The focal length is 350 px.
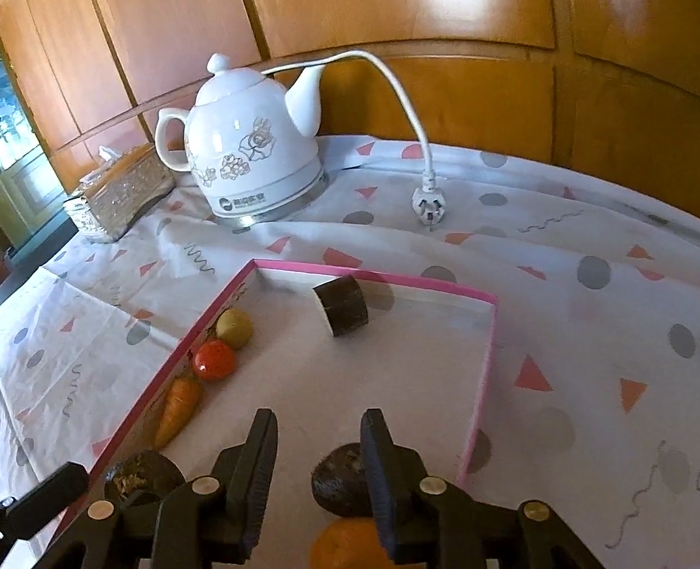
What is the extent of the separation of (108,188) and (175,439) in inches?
17.03

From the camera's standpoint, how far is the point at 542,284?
0.236 m

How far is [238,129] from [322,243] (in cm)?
14.6

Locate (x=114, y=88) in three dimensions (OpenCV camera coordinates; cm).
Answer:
(-49.9, -45.7, 56.2)

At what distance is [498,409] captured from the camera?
17.9 centimetres

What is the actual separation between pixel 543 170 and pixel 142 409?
1.387ft

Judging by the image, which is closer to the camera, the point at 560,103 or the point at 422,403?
the point at 422,403

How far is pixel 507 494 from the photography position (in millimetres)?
142

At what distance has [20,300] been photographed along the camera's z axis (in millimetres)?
410

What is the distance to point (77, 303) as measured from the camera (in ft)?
1.157

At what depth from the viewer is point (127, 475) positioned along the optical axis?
4.77 inches

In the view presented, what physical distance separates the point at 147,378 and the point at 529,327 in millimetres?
284

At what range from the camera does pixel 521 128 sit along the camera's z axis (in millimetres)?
339

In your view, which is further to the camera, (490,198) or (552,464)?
(490,198)

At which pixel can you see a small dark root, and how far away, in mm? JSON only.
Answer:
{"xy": [339, 477], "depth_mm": 133}

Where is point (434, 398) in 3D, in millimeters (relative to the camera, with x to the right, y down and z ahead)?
(49, 63, 188)

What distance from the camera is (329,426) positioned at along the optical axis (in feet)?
0.609
